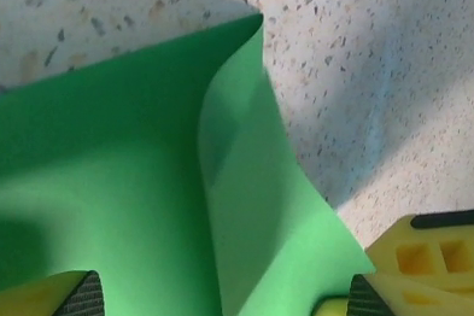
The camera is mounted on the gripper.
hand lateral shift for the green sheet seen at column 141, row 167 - left by 2cm
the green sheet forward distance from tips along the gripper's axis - 2cm
